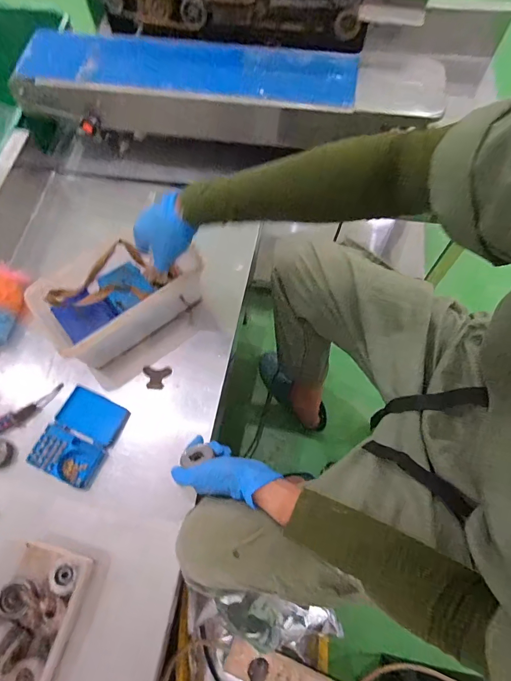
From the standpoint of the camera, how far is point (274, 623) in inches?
23.71

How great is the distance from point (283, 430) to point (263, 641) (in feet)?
1.895

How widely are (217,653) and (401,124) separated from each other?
3.268 feet

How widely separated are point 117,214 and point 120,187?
0.058 m

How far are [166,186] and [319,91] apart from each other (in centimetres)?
34.5

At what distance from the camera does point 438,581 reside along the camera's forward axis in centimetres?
36.0

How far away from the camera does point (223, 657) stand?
0.592 metres

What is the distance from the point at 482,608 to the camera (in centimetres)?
33.2

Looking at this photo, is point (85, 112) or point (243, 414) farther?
point (243, 414)

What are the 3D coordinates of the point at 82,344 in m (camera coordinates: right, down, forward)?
(-0.263, 0.011, 0.558)

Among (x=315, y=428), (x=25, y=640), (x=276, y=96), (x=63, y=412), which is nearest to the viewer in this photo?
(x=25, y=640)

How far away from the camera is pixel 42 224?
0.810 m

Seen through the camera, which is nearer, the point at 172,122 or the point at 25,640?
the point at 25,640

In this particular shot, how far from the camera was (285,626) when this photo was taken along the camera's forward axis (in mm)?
604

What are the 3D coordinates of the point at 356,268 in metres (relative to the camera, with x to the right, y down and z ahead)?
(0.173, -0.117, 0.661)

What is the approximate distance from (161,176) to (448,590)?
862mm

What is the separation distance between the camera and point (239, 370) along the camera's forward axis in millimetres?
1113

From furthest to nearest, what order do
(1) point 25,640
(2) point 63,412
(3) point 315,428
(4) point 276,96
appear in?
(3) point 315,428
(4) point 276,96
(2) point 63,412
(1) point 25,640

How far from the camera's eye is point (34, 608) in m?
0.461

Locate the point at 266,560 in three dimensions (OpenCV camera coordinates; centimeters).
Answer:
(1.4, 27.2, 42.2)

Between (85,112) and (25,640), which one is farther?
(85,112)

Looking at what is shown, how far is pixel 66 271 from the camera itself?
79.0cm

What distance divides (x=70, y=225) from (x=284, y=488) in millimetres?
714
